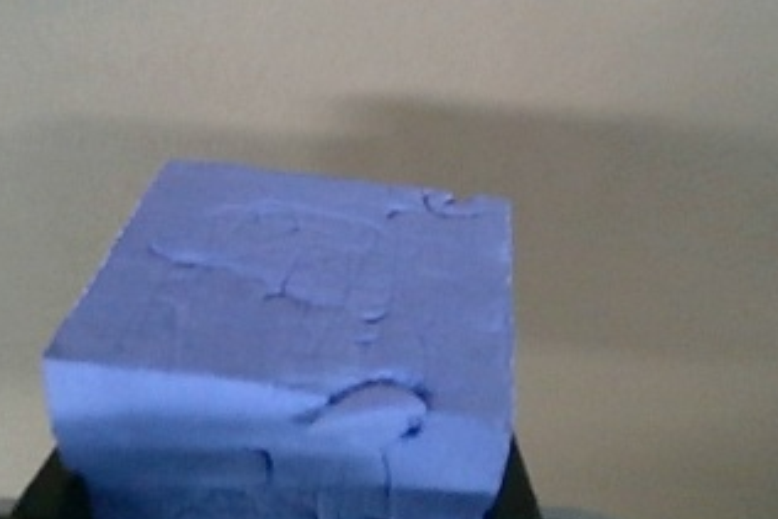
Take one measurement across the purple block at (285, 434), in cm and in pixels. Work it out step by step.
Physical span ≈ 5.8 cm
Opposite edges: (49, 405), (503, 462)
Span in pixels = sqrt((503 - 49)^2 + (462 - 405)^2) = 458 px
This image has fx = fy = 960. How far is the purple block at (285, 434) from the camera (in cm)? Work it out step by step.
Distance = focal length * physical span / span in pixels = 960 * 5.8 / 458 = 12.2 cm
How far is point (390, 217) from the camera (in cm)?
15.7
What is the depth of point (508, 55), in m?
0.221
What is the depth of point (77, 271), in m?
0.252
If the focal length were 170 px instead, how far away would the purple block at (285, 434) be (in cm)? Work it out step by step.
Distance = focal length * physical span / span in pixels = 170 * 5.8 / 458 = 2.2 cm
